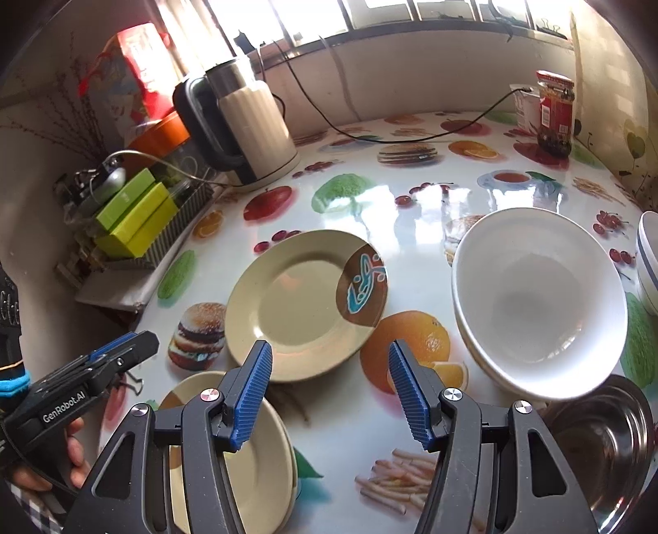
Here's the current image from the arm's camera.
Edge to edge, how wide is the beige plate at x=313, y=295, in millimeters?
It measures about 145 millimeters.
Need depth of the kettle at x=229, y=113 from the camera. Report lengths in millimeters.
I'd estimate 309 millimeters.
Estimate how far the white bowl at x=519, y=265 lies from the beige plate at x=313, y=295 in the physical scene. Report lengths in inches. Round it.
It's about 6 inches.
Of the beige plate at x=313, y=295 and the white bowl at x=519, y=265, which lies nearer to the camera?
The white bowl.
